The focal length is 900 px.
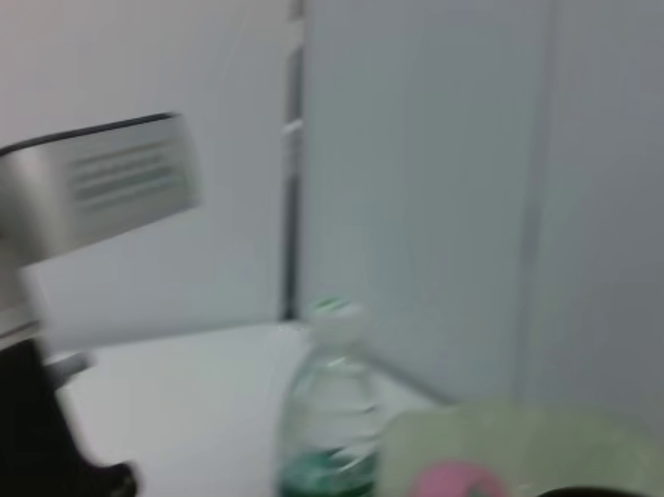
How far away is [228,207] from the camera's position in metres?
1.033

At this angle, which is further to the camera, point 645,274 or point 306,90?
point 306,90

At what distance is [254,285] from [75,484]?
0.698 m

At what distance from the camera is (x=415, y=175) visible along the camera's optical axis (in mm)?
857

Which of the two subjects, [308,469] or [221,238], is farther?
[221,238]

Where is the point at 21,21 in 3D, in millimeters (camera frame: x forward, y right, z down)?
(886, -295, -216)

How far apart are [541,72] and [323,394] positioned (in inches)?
13.23

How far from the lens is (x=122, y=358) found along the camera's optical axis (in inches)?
37.39

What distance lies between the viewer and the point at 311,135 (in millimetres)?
1028

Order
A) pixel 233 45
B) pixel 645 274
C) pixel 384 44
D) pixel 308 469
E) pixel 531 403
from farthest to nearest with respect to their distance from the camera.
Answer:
pixel 233 45, pixel 384 44, pixel 531 403, pixel 645 274, pixel 308 469

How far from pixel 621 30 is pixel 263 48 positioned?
0.474 metres

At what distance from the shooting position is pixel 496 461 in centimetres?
67.6

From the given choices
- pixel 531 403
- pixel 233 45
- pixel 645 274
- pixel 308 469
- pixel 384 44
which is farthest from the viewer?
pixel 233 45

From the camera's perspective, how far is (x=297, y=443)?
0.497m

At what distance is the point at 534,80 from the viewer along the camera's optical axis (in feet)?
2.310

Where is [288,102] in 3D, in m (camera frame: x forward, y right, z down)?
(1.033, -0.049, -0.166)

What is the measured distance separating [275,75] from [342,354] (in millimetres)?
585

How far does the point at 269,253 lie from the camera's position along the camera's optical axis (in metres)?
1.070

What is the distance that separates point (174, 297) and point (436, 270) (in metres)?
0.334

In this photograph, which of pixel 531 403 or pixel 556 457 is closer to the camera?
pixel 556 457

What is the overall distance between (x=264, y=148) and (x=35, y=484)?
704mm

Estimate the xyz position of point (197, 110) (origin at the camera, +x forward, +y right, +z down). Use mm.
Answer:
(988, -145, -150)

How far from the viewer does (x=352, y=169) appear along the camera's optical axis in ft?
3.133
